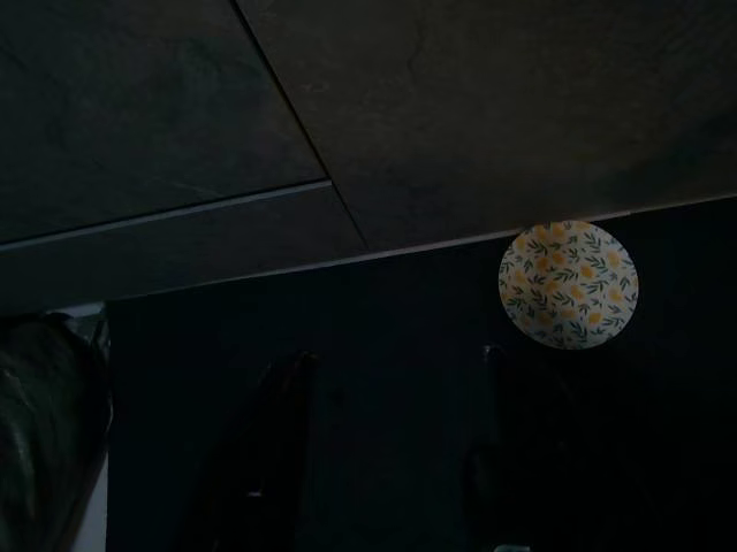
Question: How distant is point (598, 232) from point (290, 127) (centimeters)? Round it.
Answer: Approximately 53 centimeters.

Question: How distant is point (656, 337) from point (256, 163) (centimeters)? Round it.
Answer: Approximately 59 centimeters.

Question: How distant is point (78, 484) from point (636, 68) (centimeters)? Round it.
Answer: Approximately 90 centimeters.

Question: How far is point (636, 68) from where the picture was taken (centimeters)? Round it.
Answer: Approximately 30 centimeters.

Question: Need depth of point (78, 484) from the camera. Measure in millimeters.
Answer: The depth is 724 millimeters.

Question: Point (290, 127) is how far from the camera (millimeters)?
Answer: It's about 308 millimeters away.

